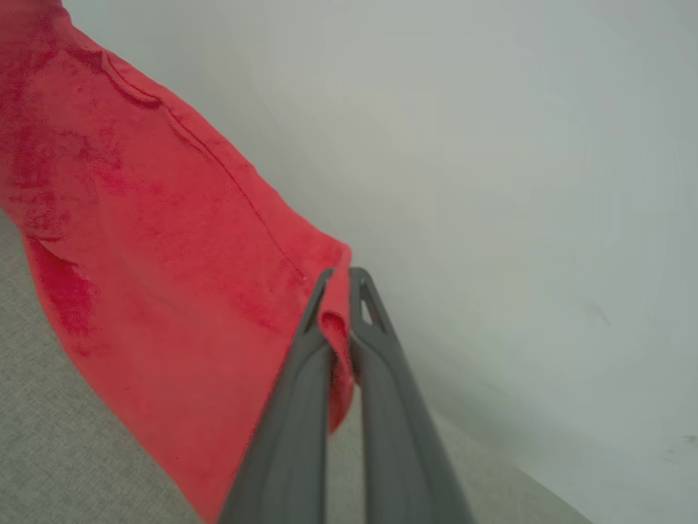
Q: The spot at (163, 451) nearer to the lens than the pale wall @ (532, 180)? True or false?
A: true
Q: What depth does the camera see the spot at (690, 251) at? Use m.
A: 0.261 m
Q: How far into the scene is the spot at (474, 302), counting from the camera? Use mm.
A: 371 mm
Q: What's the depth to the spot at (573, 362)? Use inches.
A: 14.3 in
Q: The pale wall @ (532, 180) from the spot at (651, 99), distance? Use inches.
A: 3.3 in
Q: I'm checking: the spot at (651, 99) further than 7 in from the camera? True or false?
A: true
